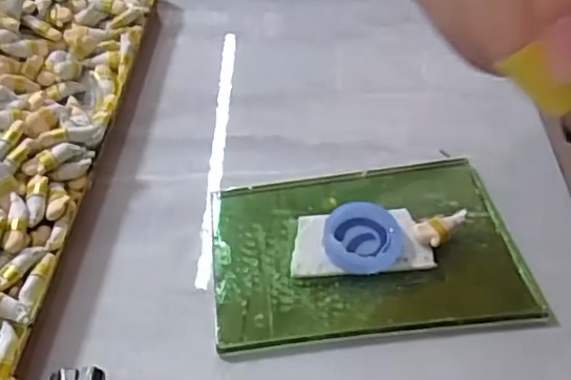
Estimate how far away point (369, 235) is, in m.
0.21
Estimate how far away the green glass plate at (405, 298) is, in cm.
21.9
